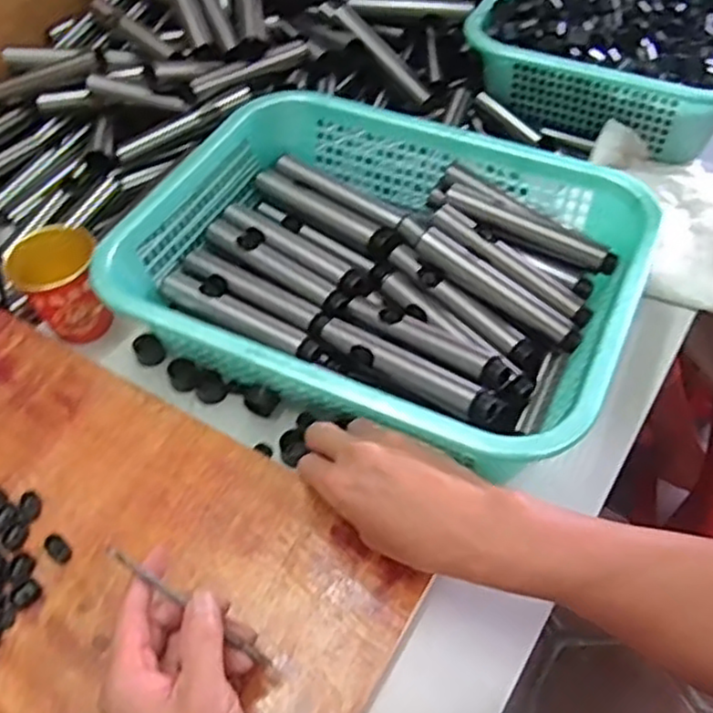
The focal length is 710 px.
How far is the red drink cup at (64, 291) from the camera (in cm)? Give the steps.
Edges: (50, 225), (78, 344)
Actual span ~ 10.3 cm
Apparent span = sqrt((78 - 50)**2 + (344 - 225)**2) = 122 px
Distance from the camera = focal length * actual span / apparent span = 710 * 10.3 / 122 = 59.9 cm
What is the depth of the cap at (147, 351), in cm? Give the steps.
Edges: (141, 334), (156, 365)
Actual span ~ 3.0 cm
Apparent span = sqrt((156 - 141)**2 + (365 - 334)**2) = 34 px
Distance from the camera = focal length * actual span / apparent span = 710 * 3.0 / 34 = 62.6 cm
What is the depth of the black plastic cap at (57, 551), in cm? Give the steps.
Edges: (46, 537), (69, 560)
Actual span ~ 2.2 cm
Apparent span = sqrt((69 - 46)**2 + (560 - 537)**2) = 33 px
Distance from the camera = focal length * actual span / apparent span = 710 * 2.2 / 33 = 47.3 cm
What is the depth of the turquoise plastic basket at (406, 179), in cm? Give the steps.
Edges: (108, 232), (596, 419)
Actual span ~ 42.8 cm
Apparent span = sqrt((596 - 108)**2 + (419 - 232)**2) = 523 px
Distance from the camera = focal length * actual span / apparent span = 710 * 42.8 / 523 = 58.1 cm
